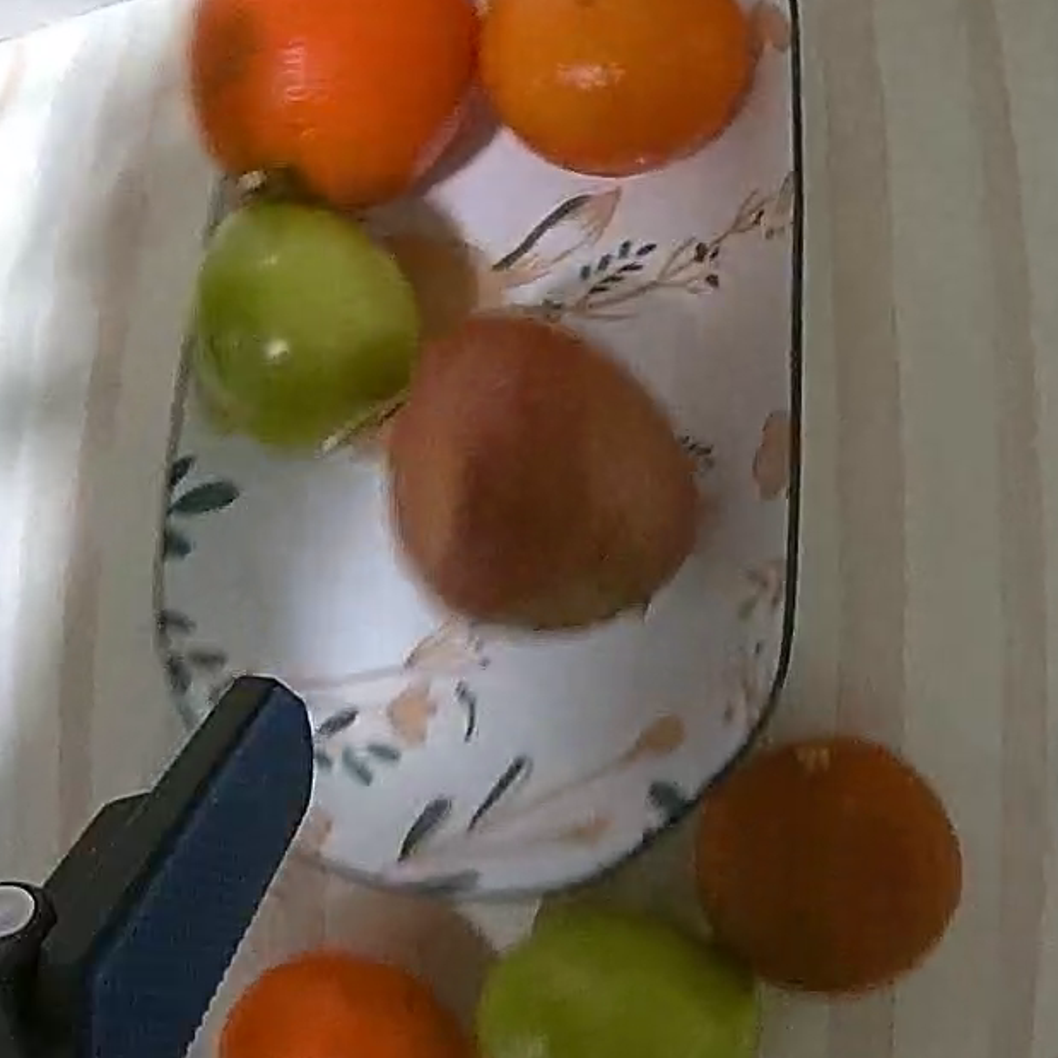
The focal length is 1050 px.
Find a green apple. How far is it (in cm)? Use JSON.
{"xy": [306, 323], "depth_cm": 22.5}
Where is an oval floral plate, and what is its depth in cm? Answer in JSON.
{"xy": [776, 337], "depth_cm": 24.2}
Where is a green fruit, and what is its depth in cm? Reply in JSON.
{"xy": [617, 1024], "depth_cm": 18.3}
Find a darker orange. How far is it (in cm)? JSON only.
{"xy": [828, 862], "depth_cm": 18.7}
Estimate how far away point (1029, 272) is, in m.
0.257
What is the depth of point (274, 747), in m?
0.100
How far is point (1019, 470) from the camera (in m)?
0.245
